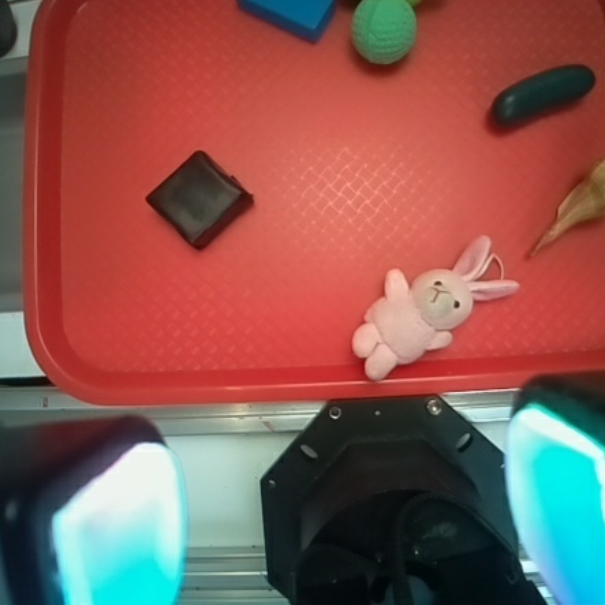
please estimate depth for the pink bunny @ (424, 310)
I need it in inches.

approximately 9.8 in

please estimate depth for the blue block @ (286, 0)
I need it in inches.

approximately 11.1 in

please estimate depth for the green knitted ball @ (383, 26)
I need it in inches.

approximately 10.1 in

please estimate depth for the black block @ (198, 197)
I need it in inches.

approximately 10.2 in

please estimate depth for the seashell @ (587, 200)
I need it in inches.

approximately 10.3 in

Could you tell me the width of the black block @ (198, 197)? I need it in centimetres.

approximately 4.3 cm

